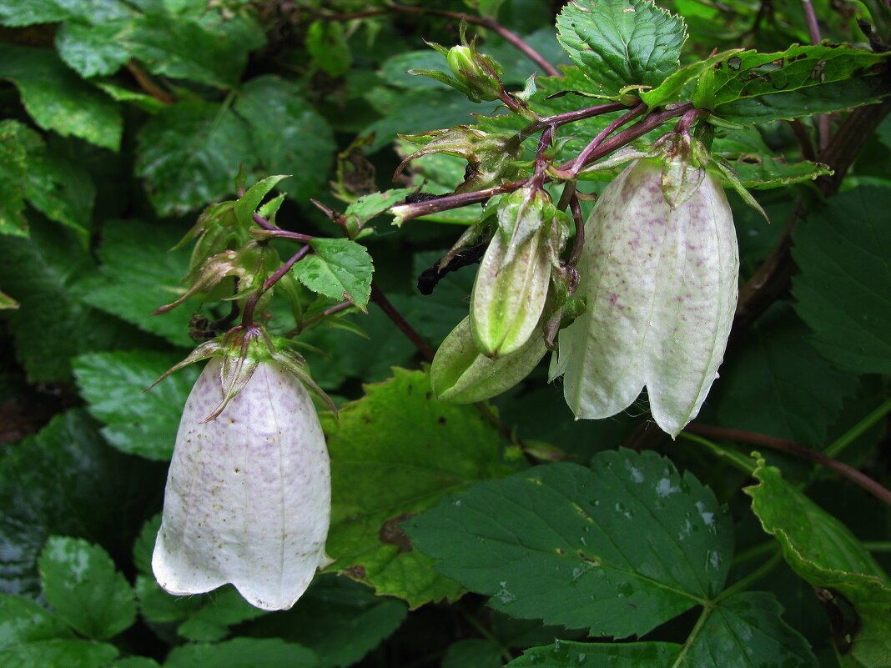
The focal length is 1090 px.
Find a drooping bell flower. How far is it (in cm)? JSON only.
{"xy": [652, 293], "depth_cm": 19.1}
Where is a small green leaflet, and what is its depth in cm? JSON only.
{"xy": [585, 544], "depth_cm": 23.7}
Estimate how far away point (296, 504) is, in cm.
21.1
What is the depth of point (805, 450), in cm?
27.0
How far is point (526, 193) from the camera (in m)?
0.183
